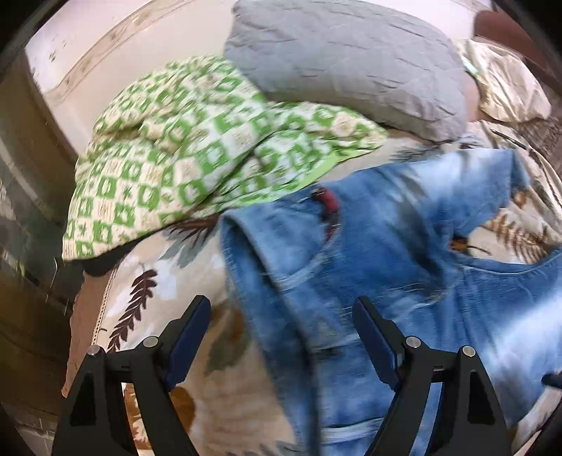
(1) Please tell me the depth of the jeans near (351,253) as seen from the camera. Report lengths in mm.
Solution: Somewhere near 213 mm.
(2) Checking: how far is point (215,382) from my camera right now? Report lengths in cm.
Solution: Close to 18.0 cm.
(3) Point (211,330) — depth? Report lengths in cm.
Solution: Somewhere near 22.0 cm.
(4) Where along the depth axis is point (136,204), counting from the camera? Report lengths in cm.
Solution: 29.3 cm or so.
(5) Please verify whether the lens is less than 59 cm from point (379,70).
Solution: yes
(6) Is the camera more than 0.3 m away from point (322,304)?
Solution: no
